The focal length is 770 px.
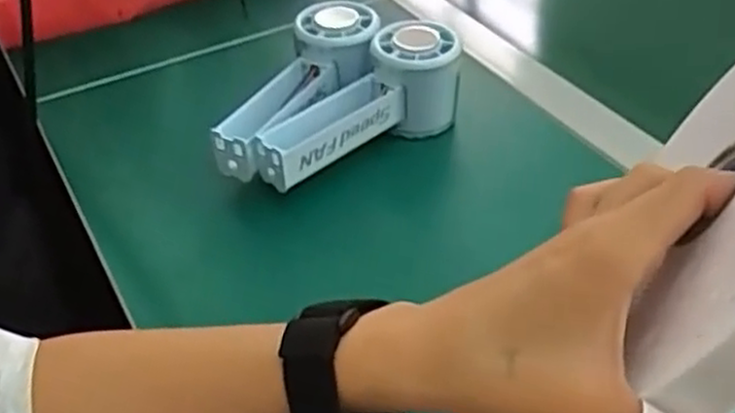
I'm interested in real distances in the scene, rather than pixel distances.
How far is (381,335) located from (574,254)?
71 millimetres

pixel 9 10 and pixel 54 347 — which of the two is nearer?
pixel 54 347

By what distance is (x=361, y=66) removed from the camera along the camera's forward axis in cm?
48.9

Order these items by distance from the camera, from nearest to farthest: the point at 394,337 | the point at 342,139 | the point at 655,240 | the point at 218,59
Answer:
1. the point at 655,240
2. the point at 394,337
3. the point at 342,139
4. the point at 218,59

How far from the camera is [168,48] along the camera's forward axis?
610 millimetres

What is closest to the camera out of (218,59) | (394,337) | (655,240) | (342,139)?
(655,240)

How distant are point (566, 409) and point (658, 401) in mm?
26

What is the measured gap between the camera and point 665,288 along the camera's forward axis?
25.0cm

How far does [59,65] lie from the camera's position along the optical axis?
0.564m

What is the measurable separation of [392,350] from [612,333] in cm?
7.2

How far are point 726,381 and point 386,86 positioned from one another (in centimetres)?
31.0

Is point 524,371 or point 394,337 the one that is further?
point 394,337

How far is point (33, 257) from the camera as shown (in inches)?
26.27

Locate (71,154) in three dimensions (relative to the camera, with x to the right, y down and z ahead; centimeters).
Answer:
(-19.7, -3.5, 51.3)

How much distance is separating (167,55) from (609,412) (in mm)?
475

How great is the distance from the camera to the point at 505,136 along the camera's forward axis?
1.765 ft

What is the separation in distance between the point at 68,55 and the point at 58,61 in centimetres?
1.2

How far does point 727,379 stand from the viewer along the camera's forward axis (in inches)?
8.03

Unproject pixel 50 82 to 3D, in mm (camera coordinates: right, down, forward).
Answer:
(-225, -88, 547)

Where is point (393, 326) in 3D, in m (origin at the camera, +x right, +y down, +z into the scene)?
(0.009, 0.042, 0.268)

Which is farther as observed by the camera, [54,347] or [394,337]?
[54,347]

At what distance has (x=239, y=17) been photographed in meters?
0.630

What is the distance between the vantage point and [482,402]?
0.789 ft
